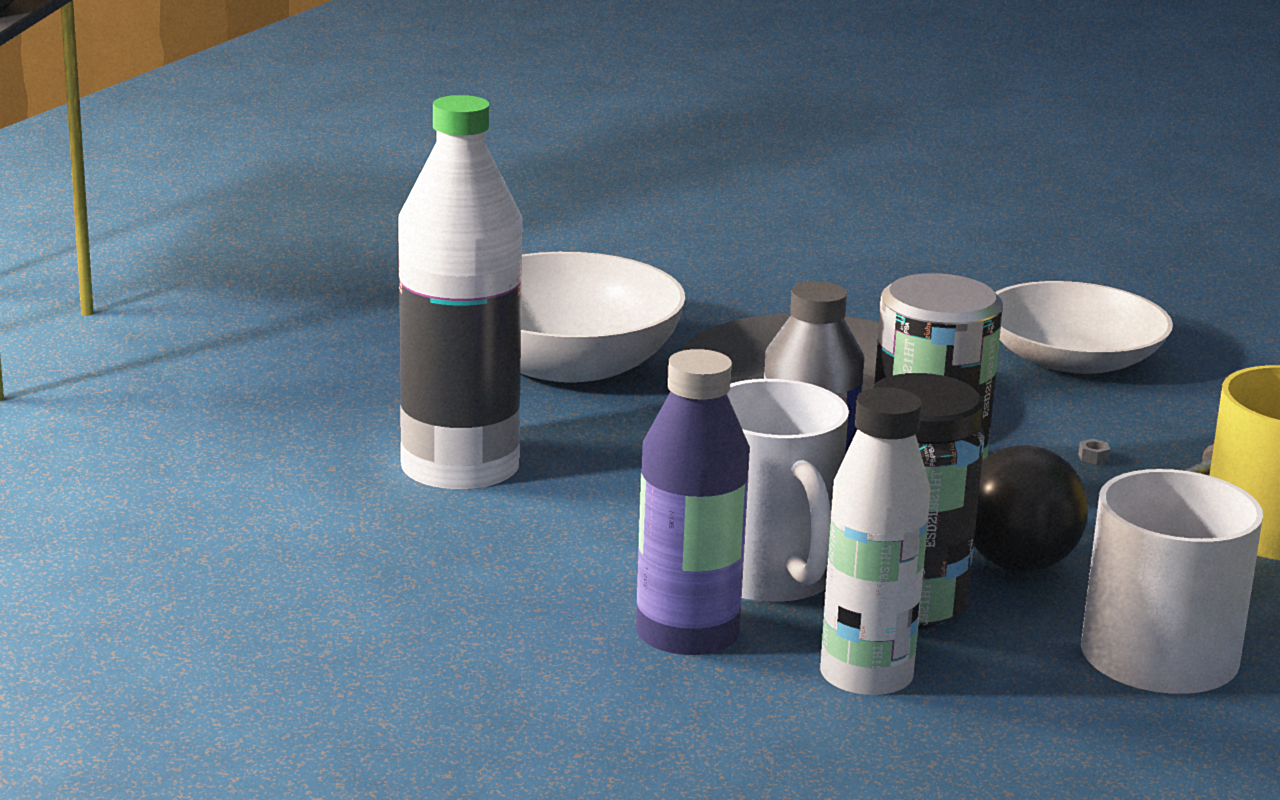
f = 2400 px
- nearer item, the point at (x=1092, y=513) vs the point at (x=616, y=270): The point at (x=1092, y=513).
- nearer item, the bottle at (x=460, y=309) vs the point at (x=1241, y=223): The bottle at (x=460, y=309).
- nearer item, the point at (x=1115, y=383) vs the mug at (x=788, y=484): The mug at (x=788, y=484).
- nearer item, the point at (x=969, y=137) vs the point at (x=273, y=403): The point at (x=273, y=403).
- the point at (x=621, y=199) depth (from camera): 6 ft.
- distance between the point at (x=1241, y=223) and the mug at (x=788, y=484): 2 ft.
